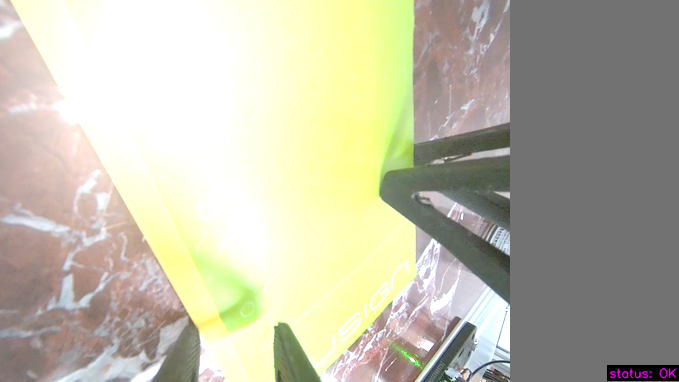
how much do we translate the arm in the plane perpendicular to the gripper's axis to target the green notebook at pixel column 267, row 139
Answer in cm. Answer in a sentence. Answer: Centering the claw on the green notebook at pixel column 267, row 139 means moving it 1.1 centimeters right and 6.9 centimeters up.
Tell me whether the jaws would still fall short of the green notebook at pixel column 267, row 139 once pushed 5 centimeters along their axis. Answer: No.
